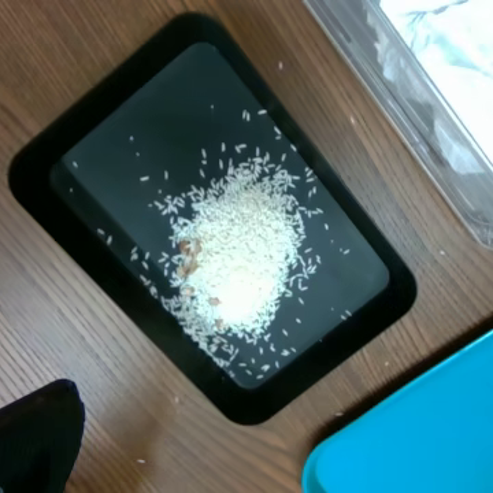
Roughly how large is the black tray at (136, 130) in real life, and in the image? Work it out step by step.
Physical size ≈ 29.6 cm
Edge pixels: (97, 87), (335, 366)
Size in the image = √((335 − 97)² + (366 − 87)²) = 367 px
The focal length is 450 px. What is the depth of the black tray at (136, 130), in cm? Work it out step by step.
Distance from the camera = focal length × physical size / size in the image = 450 × 29.6 / 367 = 36.3 cm
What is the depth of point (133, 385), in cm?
38.6
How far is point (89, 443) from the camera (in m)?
0.395
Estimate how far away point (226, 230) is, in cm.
36.4
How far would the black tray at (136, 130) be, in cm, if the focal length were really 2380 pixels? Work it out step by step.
Distance from the camera = focal length × physical size / size in the image = 2380 × 29.6 / 367 = 192.0 cm
